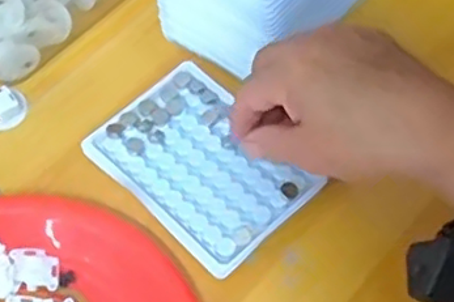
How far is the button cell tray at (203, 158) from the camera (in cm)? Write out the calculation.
Edges: (135, 98), (274, 232)
Actual size ≈ 12.3 cm
Size in the image = √((274 − 135)² + (232 − 98)²) = 193 px
Focal length ≈ 740 px
Depth = focal length × actual size / size in the image = 740 × 12.3 / 193 = 47.2 cm
